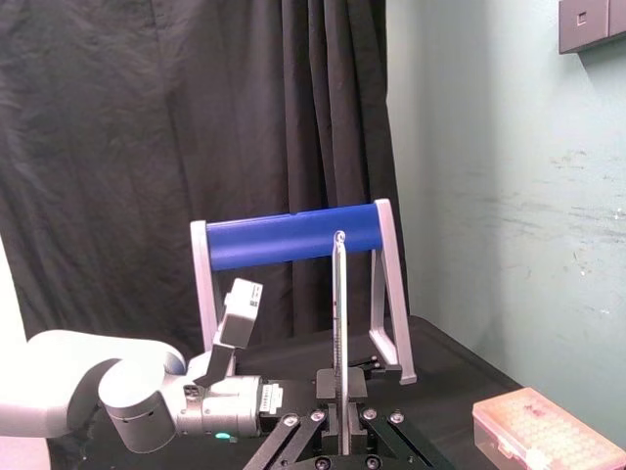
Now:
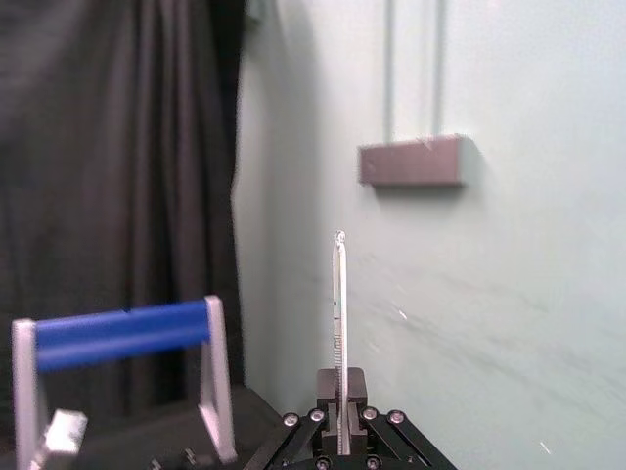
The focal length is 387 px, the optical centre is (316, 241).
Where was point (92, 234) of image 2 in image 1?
[249, 170]
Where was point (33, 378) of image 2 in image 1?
[210, 276]
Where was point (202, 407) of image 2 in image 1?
[373, 332]
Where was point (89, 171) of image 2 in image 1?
[242, 107]
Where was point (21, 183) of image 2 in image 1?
[187, 126]
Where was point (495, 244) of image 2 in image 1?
out of view
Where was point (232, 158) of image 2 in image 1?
[384, 65]
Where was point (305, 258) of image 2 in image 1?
[475, 175]
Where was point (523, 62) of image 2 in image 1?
out of view
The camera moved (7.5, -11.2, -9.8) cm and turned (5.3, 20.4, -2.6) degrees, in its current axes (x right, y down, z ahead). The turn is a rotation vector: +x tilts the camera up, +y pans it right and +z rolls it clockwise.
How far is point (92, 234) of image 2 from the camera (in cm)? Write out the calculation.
Match in image 1: (249, 170)
Lens distortion: small
With the camera's turn undone = (249, 170) rotated by (-5.3, -20.4, 2.6) degrees = (96, 193)
Shift in y = 193 − 234 = -41 px
Pixels from centre = 193 − 241 = -48 px
Depth = (focal length × move down − pixels from centre × move ahead) ÷ shift = (387 × (-11.2) − (-48) × (-9.8)) ÷ (-41) = (-4334.4 − 470.4) ÷ (-41) = -4804.8 ÷ (-41) = 117.2 cm
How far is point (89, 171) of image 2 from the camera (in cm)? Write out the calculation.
Match in image 1: (242, 107)
Lens distortion: small
With the camera's turn undone = (242, 107) rotated by (-5.3, -20.4, 2.6) degrees = (93, 123)
Shift in y = 123 − 171 = -48 px
Pixels from centre = 123 − 241 = -118 px
Depth = (focal length × move down − pixels from centre × move ahead) ÷ shift = (387 × (-11.2) − (-118) × (-9.8)) ÷ (-48) = (-4334.4 − 1156.4) ÷ (-48) = -5490.8 ÷ (-48) = 114.4 cm
